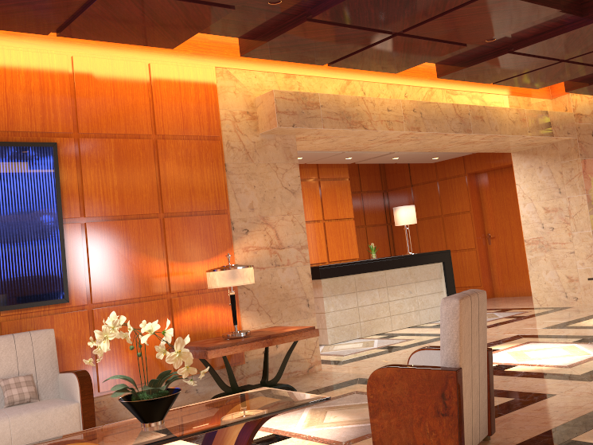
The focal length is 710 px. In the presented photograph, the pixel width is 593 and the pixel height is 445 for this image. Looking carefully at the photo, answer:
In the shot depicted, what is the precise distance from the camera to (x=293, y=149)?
827cm

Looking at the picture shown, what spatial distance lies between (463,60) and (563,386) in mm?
4054

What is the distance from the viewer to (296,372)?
313 inches

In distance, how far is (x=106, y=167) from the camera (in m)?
6.79

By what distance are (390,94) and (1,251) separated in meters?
5.37

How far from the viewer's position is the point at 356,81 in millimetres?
9019

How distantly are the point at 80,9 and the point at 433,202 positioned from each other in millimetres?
11542

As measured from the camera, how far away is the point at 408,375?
13.3 feet

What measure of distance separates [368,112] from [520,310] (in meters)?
5.28

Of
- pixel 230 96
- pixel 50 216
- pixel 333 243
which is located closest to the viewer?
pixel 50 216

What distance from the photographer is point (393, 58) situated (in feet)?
24.4

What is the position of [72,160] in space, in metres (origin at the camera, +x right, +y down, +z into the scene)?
(-2.08, -0.58, 6.60)

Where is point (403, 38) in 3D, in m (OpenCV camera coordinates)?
(1.04, -1.79, 6.75)

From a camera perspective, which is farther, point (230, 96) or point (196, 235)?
point (230, 96)

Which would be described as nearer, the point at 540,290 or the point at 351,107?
the point at 351,107

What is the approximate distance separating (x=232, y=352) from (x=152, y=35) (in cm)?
285

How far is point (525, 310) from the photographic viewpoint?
11.9 meters

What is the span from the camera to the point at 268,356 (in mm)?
7279

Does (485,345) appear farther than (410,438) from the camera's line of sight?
Yes

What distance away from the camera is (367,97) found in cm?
861

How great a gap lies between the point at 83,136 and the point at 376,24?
2938mm

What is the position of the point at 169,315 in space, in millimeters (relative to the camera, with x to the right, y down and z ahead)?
(-1246, 915, 7060)

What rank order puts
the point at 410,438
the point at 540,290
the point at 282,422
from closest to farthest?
the point at 410,438, the point at 282,422, the point at 540,290
